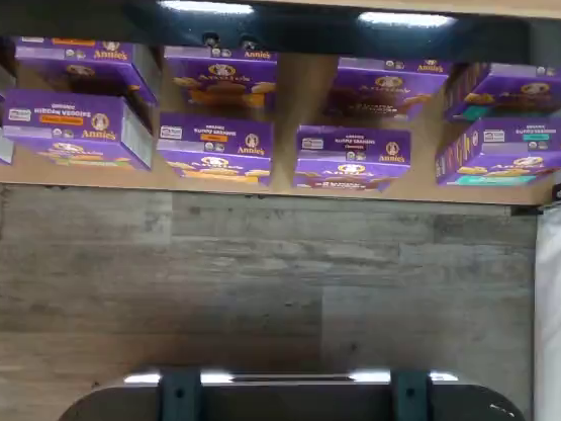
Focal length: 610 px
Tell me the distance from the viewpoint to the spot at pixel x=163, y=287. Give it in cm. 96.6 centimetres
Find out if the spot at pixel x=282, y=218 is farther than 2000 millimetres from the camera no
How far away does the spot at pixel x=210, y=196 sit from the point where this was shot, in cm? 98.4 centimetres
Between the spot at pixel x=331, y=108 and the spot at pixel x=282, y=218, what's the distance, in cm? 19.6 centimetres
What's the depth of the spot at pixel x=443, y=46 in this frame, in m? 0.325 metres
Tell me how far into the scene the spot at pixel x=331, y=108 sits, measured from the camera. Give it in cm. 90.3 centimetres
